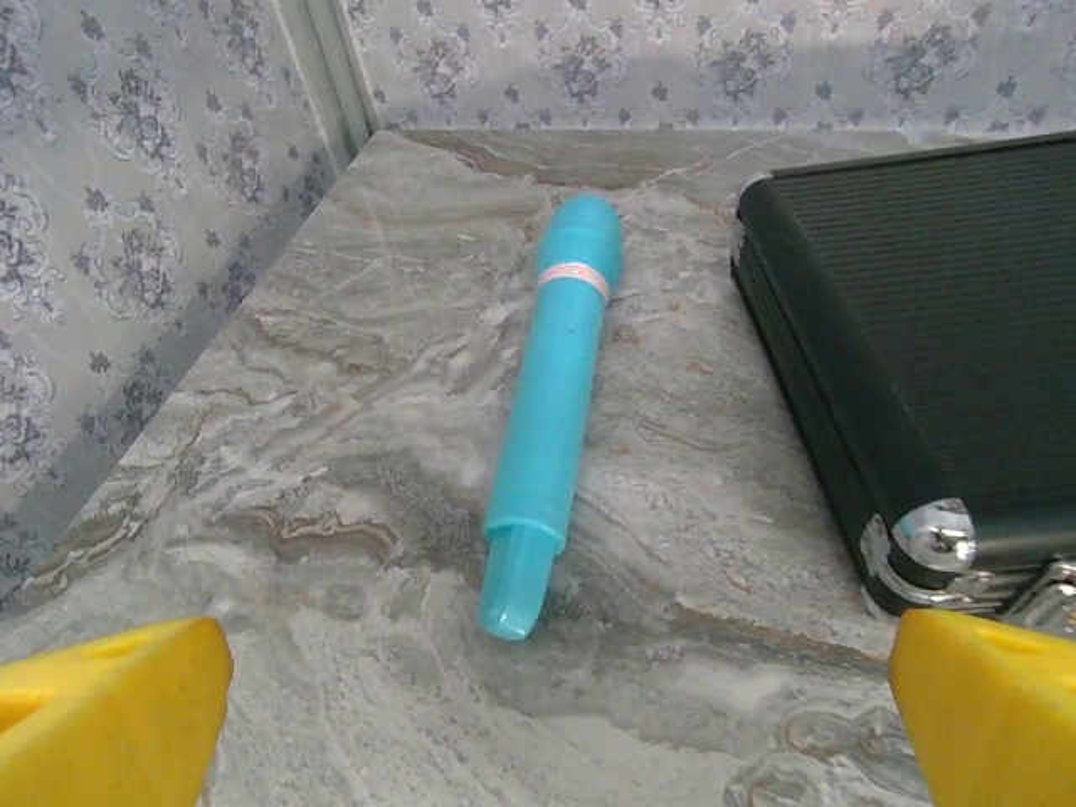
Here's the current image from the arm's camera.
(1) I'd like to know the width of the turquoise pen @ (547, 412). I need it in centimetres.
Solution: 3.1
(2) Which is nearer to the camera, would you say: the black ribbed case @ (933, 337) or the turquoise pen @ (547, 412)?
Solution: black ribbed case
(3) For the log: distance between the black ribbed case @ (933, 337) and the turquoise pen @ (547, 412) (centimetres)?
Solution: 14.5
